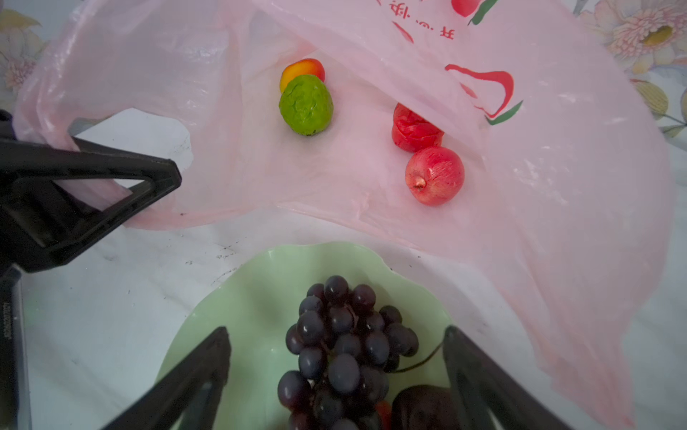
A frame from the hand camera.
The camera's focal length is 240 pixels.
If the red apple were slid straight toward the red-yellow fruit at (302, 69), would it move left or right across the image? left
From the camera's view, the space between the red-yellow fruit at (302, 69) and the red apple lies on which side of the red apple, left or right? left
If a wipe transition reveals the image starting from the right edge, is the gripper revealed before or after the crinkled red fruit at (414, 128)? after
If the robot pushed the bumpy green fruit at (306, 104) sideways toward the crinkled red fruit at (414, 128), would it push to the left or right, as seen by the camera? right
